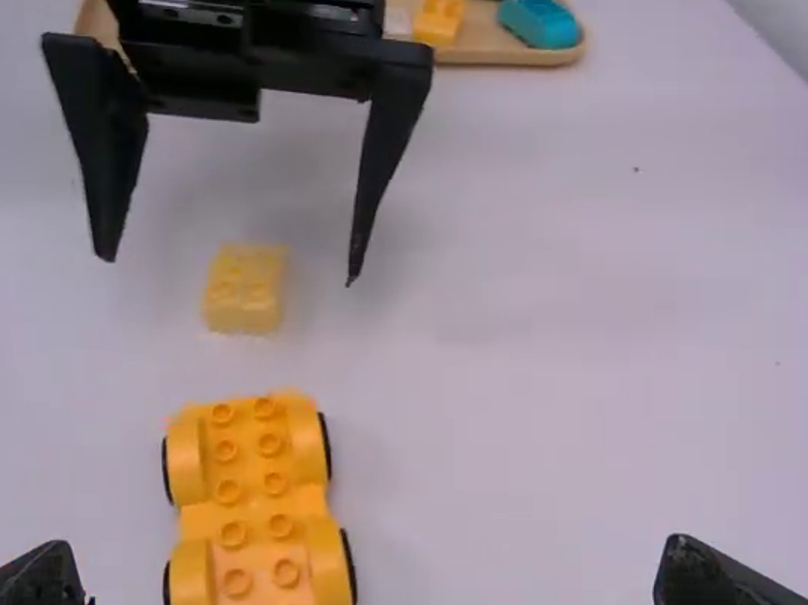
Q1. Determine the axial distance between the fingertips and the orange-yellow brick. Use a full sentence.
A1. In the pointing direction, the distance still to close between the jaws and the orange-yellow brick is 17.0 inches.

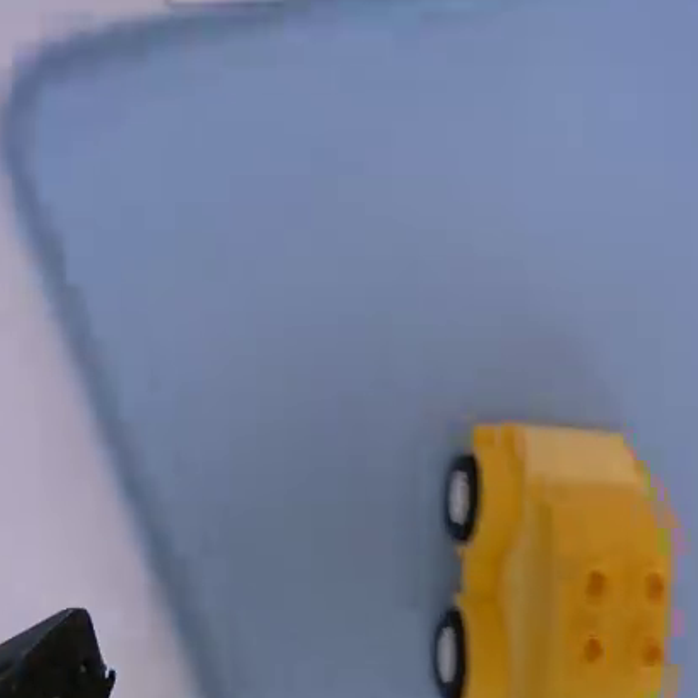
Q2. Determine the axial distance between the fingertips and the yellow taxi. Use a full sentence.
A2. In the pointing direction, the distance still to close between the jaws and the yellow taxi is 2.4 inches.

